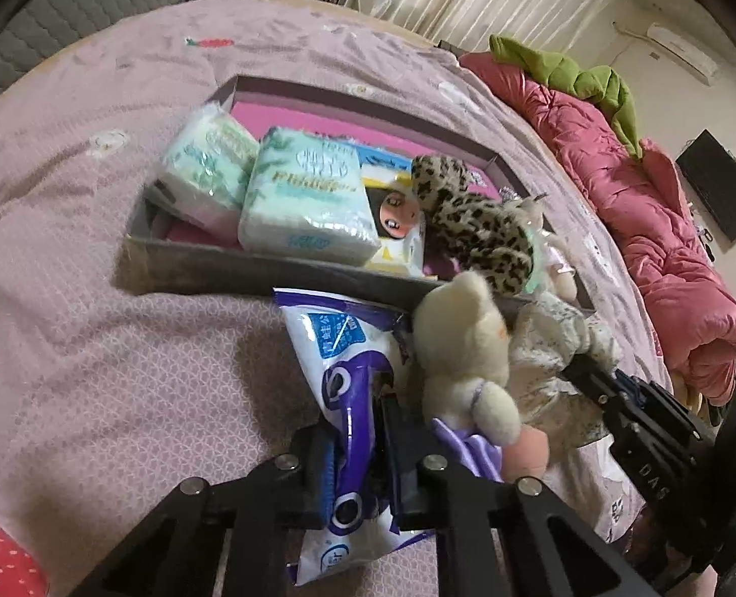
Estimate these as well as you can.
From this vantage point, how far off is the spot at pixel [429, 366], in cm? Just the number.
Answer: 11.5
Between the spot at pixel [506, 98] and the spot at pixel [483, 181], which is nearer the lens?
Answer: spot at pixel [483, 181]
I'd like to know the distance between the spot at pixel [429, 366] and the spot at pixel [135, 335]. Give it in cm. Just the number.
Answer: 11.8
Is it more than 20 cm from the camera to the spot at pixel [420, 550]? (Y/N)
Answer: N
Is the spot at pixel [358, 93] nearer the camera than the spot at pixel [135, 335] is? (Y/N)
Answer: N
please estimate depth for the spot at pixel [629, 351]
Give it in cm. Just the number.
Answer: 29.4
